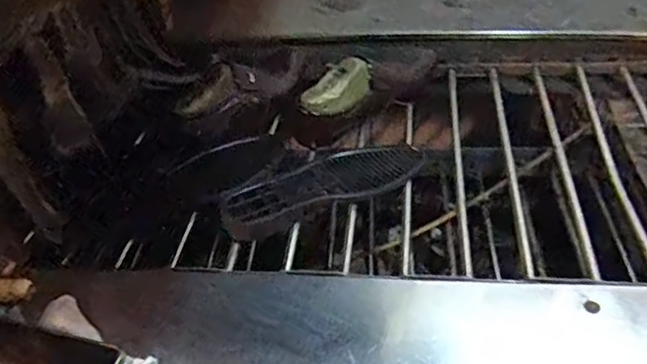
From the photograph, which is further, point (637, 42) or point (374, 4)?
point (374, 4)

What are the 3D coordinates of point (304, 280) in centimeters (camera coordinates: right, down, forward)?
(-1.9, 9.9, 57.8)

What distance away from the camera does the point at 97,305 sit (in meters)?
0.566

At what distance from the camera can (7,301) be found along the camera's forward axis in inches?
22.29

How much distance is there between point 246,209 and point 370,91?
236 millimetres

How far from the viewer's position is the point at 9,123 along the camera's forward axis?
0.570 meters

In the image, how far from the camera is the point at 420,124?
40.44 inches

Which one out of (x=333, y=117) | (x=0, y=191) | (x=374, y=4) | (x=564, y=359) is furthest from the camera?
(x=374, y=4)

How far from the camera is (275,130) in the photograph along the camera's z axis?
2.683 ft

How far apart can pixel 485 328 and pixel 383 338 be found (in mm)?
93

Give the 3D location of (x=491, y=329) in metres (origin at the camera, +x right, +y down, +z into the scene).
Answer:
(0.153, 0.134, 0.523)

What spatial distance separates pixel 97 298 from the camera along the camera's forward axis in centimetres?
57.4

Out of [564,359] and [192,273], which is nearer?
[564,359]

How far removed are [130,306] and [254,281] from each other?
0.123 m

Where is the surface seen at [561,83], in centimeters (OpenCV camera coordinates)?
(39.1, -16.1, 94.6)

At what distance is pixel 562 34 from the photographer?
34.57 inches

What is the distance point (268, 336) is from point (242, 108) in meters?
0.375

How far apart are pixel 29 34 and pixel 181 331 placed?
333 mm

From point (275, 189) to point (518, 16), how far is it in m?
0.542

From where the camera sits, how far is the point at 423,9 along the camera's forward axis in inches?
37.80

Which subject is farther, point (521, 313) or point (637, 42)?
point (637, 42)

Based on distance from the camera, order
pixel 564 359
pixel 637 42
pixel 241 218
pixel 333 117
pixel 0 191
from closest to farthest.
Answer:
pixel 564 359, pixel 0 191, pixel 241 218, pixel 333 117, pixel 637 42

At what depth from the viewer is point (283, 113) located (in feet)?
2.686
